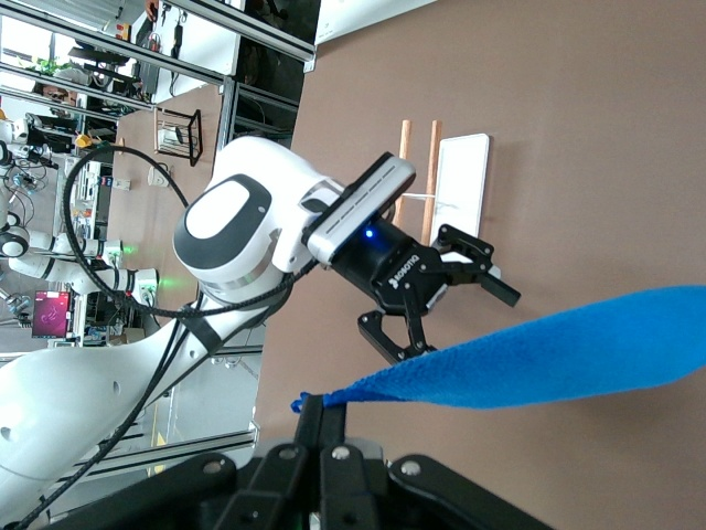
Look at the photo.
Input: Is the point at (x=296, y=222) farther from the camera than the point at (x=613, y=419), or is it the other way around?
Output: point at (x=613, y=419)
Input: Find out if the point at (x=439, y=294) is farther than 700mm from the camera
Write 1 for yes and 0 for no.
Output: 0
Input: For this photo, is the point at (x=228, y=82) or the point at (x=462, y=366) closer to the camera?
Output: point at (x=462, y=366)
Input: Next, the distance between the point at (x=575, y=208) and the point at (x=583, y=390). (in mm) Just the number.
Output: 515
Input: Distance from camera to the point at (x=583, y=390): does it exceed 120mm? Write 1 for yes and 0 for no.
Output: 1
